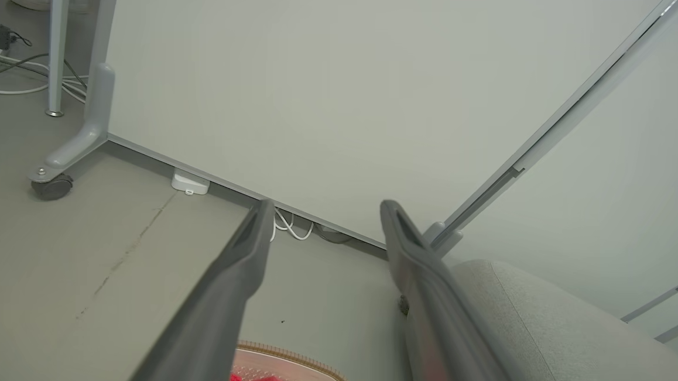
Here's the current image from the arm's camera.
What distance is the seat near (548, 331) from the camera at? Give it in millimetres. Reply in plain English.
The seat near (548, 331) is at a depth of 481 mm.
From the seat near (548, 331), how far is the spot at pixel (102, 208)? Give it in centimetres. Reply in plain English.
The distance of the seat near (548, 331) from the spot at pixel (102, 208) is about 90.9 cm.
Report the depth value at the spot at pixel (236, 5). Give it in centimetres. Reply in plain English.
In camera coordinates, the spot at pixel (236, 5) has a depth of 53.5 cm.
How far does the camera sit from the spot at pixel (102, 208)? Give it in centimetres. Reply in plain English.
Seen from the camera, the spot at pixel (102, 208) lies at a depth of 60.4 cm.
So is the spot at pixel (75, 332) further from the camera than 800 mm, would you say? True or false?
False.
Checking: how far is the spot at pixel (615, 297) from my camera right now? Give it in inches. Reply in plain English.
Along the camera's viewing axis, the spot at pixel (615, 297) is 43.8 in out.
